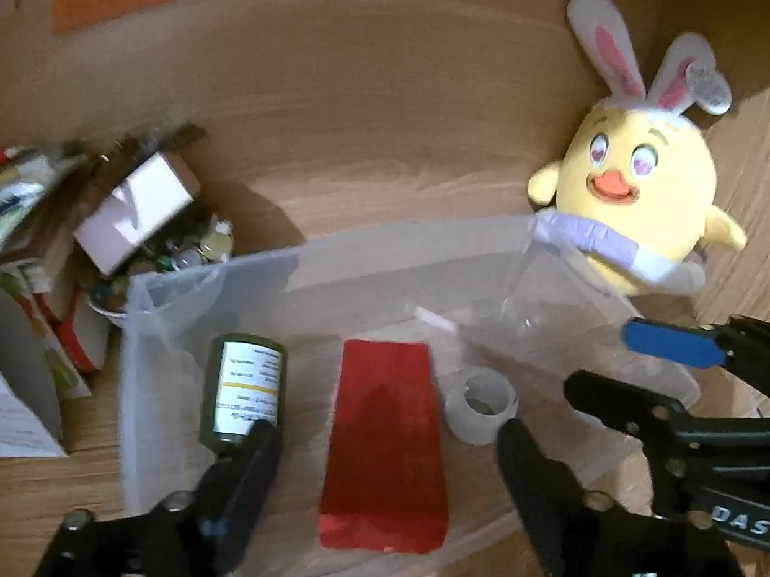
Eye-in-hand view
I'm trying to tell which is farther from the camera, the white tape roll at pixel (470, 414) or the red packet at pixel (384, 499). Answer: The more distant is the white tape roll.
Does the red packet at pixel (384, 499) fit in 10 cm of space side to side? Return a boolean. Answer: true
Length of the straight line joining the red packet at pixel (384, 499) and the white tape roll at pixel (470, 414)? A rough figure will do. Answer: The distance is about 7 cm.
